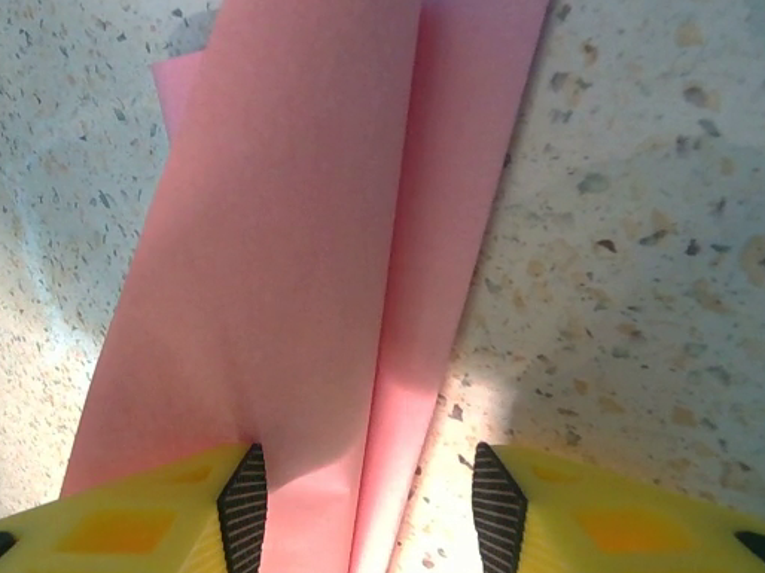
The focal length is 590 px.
- I'm trying to aim at the paper @ (247, 328) — tell me the sideways and up/down shift.
- 1 inch to the left and 1 inch up, roughly.
